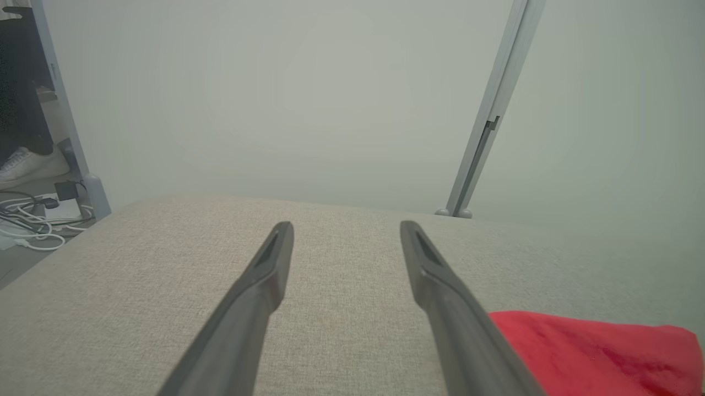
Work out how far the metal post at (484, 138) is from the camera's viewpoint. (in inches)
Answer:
approx. 27.7 inches
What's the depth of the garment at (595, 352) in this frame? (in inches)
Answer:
approx. 7.7 inches
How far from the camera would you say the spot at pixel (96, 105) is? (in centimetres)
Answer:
approx. 62.3 centimetres
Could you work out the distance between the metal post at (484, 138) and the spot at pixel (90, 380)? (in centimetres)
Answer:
approx. 81.0 centimetres
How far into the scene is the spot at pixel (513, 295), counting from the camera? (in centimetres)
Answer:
approx. 28.8 centimetres
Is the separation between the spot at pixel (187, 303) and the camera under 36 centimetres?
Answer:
yes
